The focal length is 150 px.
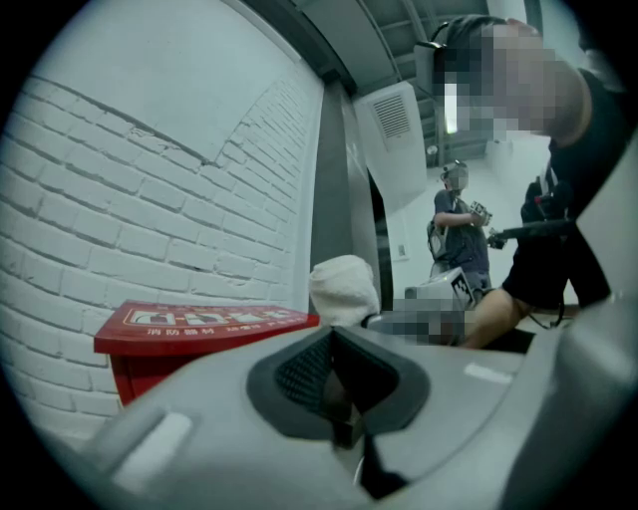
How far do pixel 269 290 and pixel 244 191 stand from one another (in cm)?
34.3

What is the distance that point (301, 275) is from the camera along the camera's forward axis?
0.607m

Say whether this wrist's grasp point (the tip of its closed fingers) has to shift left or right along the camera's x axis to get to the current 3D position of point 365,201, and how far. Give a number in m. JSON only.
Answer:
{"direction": "right", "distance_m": 0.226}

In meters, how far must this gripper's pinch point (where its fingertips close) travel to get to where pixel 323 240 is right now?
0.533

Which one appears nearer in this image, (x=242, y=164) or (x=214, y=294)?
(x=214, y=294)

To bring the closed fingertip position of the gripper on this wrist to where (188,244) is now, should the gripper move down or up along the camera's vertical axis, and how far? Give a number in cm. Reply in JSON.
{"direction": "up", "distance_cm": 7.7}

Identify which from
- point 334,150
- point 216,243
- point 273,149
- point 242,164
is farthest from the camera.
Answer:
point 334,150

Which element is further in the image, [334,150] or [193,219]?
[334,150]

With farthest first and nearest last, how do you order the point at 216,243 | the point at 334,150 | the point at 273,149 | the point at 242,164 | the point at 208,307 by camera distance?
the point at 334,150
the point at 273,149
the point at 242,164
the point at 216,243
the point at 208,307

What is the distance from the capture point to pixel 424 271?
2451mm

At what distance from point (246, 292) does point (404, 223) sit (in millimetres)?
3089

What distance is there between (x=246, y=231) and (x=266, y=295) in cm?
21.9

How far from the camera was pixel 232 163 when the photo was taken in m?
0.403

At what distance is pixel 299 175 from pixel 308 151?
0.225 m

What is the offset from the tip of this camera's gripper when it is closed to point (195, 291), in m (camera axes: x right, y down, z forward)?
(-0.323, 0.037, 0.183)

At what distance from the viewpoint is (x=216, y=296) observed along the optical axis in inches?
13.27

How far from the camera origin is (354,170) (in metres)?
0.776

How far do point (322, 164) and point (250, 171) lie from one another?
44.7 cm

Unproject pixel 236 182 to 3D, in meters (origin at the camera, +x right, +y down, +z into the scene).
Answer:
(-0.288, -0.232, 0.418)

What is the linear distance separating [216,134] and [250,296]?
53.4cm

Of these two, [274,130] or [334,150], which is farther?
[334,150]

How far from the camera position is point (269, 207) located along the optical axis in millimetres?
532

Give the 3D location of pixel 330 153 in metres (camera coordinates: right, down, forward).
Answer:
(0.025, -0.575, 0.766)

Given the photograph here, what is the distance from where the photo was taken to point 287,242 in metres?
0.592

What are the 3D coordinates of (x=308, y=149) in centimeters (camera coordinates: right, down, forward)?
(-10.5, -62.6, 79.2)

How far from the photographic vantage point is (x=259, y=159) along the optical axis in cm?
49.9

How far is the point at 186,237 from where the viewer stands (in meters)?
0.289
